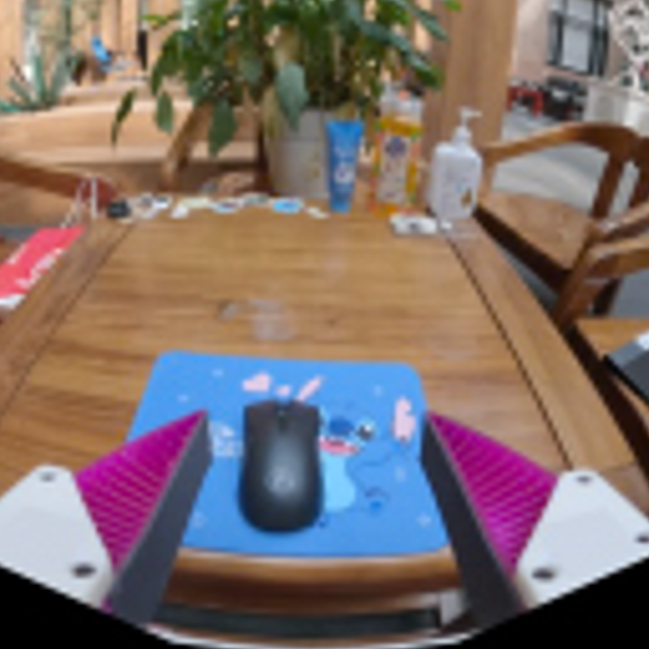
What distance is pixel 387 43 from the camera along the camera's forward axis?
86.0 cm

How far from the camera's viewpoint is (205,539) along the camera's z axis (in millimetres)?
278

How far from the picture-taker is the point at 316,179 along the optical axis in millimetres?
1160

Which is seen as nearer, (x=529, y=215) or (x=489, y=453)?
(x=489, y=453)

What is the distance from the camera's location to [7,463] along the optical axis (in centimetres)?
29.0

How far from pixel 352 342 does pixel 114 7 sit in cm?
773.7

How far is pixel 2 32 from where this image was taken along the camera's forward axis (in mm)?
3387

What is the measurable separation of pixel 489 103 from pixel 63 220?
2017 mm

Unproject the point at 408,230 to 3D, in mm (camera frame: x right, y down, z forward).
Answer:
(137, -150, 700)

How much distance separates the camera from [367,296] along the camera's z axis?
1.804 ft

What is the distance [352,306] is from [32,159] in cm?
88.7

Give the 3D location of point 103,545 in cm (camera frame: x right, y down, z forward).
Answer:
(-4.7, 5.0, 7.9)

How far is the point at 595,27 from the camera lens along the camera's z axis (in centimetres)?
532.8

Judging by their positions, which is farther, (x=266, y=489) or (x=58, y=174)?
(x=58, y=174)

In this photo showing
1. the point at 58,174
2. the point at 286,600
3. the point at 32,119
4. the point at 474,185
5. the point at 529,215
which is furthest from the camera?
the point at 32,119

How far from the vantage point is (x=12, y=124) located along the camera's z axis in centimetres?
187.5

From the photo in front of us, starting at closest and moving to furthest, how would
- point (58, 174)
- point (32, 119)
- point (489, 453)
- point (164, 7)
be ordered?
point (489, 453)
point (58, 174)
point (32, 119)
point (164, 7)

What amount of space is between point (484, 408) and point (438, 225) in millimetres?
408

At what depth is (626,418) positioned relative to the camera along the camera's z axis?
61.6cm

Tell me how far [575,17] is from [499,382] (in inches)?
321.48

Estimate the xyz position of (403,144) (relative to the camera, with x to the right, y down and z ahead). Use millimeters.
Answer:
(132, -294, 684)

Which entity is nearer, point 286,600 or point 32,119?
point 286,600

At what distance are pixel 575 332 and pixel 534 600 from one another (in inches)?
34.81
